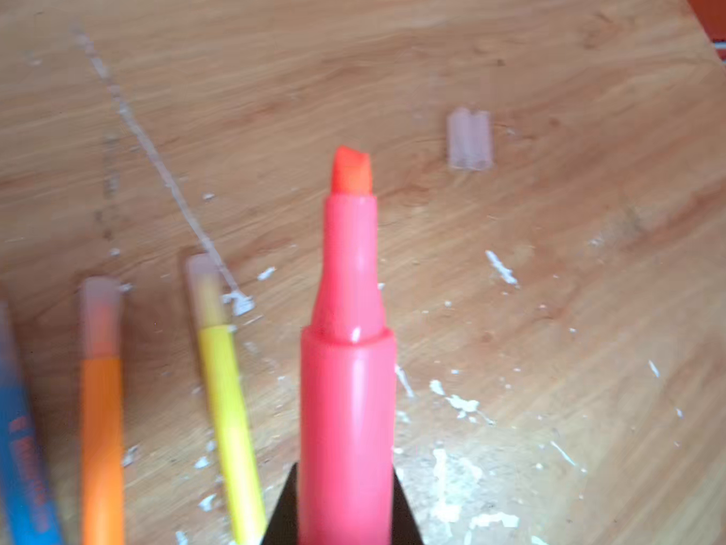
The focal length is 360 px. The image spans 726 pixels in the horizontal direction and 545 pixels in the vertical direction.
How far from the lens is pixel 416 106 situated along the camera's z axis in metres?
0.263

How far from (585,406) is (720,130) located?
31.9cm

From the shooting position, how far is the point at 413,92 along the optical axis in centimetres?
26.5

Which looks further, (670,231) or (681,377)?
(670,231)

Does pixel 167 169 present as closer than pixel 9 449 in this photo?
No

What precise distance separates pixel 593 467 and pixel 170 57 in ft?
1.179

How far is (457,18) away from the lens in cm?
29.5

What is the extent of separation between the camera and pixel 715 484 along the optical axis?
0.280 metres

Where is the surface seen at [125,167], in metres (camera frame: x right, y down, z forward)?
(-0.130, -0.054, 0.187)

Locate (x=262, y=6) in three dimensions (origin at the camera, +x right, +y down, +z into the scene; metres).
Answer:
(-0.068, -0.166, 0.237)

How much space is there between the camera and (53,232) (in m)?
0.169

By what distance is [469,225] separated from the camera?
256mm

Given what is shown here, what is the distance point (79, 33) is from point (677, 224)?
1.502 ft

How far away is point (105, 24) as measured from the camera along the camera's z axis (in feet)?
0.653

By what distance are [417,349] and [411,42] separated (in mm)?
210

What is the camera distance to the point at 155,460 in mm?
165

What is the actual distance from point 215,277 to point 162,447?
81 millimetres

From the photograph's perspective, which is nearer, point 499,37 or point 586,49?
point 499,37

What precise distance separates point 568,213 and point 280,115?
223 millimetres

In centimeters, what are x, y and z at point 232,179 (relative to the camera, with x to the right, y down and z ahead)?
(-7.7, -5.1, 20.6)

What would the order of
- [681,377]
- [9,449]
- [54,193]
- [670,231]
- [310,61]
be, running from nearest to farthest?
[9,449]
[54,193]
[310,61]
[681,377]
[670,231]

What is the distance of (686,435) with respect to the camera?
0.921ft

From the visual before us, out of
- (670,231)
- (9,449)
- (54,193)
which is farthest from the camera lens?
(670,231)
